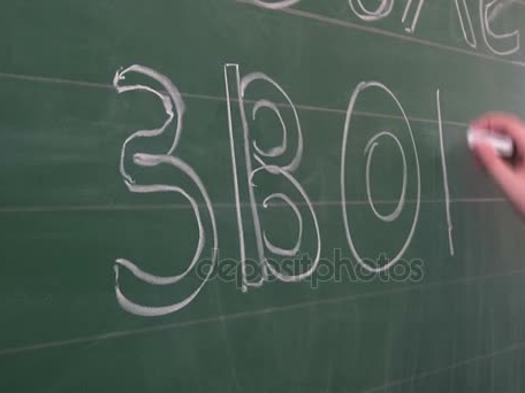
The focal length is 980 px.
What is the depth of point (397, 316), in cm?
115.1
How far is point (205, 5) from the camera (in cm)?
94.9
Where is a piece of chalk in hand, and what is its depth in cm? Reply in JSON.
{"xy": [492, 140], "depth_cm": 82.1}
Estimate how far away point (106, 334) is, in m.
0.885
